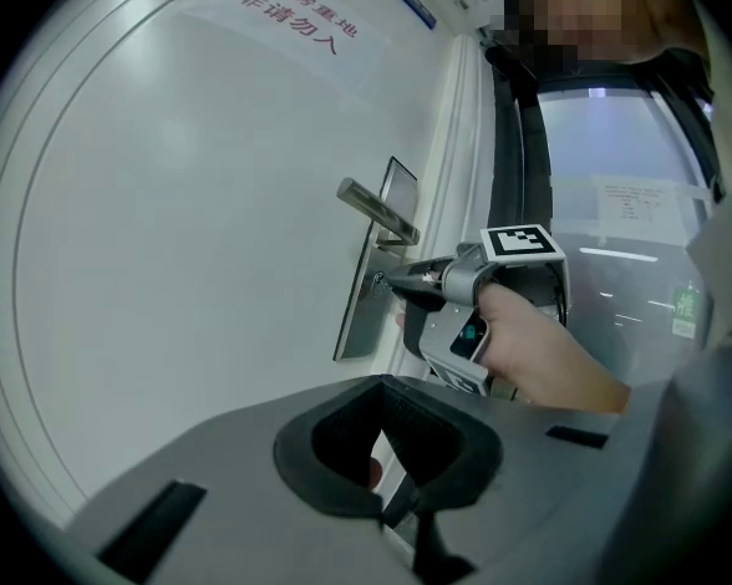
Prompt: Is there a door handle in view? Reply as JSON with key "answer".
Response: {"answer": "yes"}

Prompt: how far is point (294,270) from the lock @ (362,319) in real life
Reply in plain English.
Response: The Euclidean distance from the lock @ (362,319) to point (294,270) measures 125mm.

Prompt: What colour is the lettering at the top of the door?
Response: Red

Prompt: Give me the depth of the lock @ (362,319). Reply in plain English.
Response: Measured from the camera, the lock @ (362,319) is 285mm away.

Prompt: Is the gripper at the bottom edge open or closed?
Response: Open

